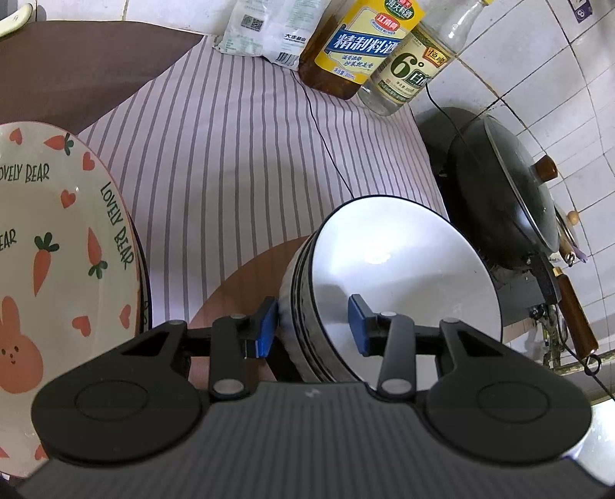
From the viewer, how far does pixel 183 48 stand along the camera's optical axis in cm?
25.2

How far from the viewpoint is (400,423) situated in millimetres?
48

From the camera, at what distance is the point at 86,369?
0.179 ft

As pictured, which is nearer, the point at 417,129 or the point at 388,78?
the point at 388,78

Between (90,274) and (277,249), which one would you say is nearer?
(90,274)

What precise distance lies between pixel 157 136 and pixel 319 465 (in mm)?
236

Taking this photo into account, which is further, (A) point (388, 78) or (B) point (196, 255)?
(A) point (388, 78)

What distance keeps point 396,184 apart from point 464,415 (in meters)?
0.309

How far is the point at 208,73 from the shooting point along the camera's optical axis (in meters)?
0.251

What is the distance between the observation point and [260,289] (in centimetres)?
19.6

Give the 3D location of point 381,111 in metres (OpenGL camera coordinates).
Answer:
(0.103, 0.178, -0.372)

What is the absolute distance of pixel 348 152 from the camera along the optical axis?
308 millimetres

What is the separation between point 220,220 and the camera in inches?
7.93

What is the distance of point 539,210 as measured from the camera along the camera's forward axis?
0.315 metres

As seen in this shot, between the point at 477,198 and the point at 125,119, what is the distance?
1.379 ft

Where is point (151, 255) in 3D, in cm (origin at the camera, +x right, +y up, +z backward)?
(-10.2, -1.1, -16.7)

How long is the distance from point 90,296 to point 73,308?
0.013 meters

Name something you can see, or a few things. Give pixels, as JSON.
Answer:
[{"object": "carrot-print plate", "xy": [58, 245]}]
